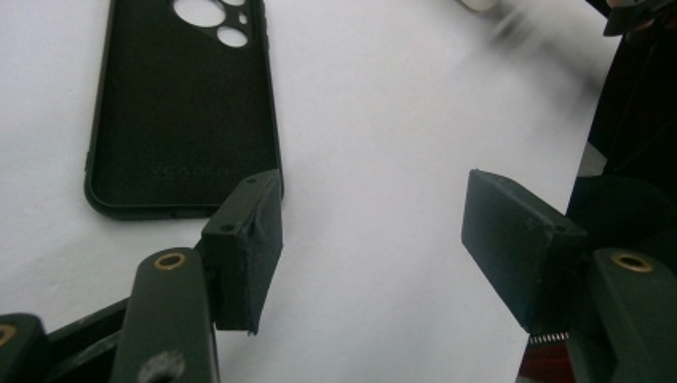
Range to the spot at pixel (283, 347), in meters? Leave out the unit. 0.140
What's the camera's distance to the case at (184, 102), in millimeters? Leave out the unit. 172
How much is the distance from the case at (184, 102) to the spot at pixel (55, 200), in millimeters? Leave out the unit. 70
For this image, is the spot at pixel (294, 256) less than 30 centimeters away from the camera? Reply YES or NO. YES
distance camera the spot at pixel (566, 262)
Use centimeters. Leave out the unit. 7.2
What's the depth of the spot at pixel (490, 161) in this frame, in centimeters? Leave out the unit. 24.2
